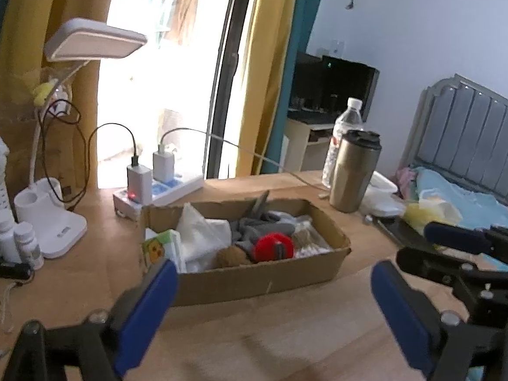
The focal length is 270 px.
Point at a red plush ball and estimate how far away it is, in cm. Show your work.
Pixel: (267, 249)
Opposite edges: (253, 249), (293, 244)
Size in pixels = √((293 - 253)² + (249 - 244)²) = 40 px
True size ≈ 5.1 cm
Distance from the camera = focal length × true size / size in pixels = 270 × 5.1 / 40 = 34.4 cm
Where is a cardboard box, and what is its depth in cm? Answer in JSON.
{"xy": [226, 284], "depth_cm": 27.8}
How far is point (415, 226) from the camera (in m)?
0.52
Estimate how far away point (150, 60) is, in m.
1.42
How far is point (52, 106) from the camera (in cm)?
30.9
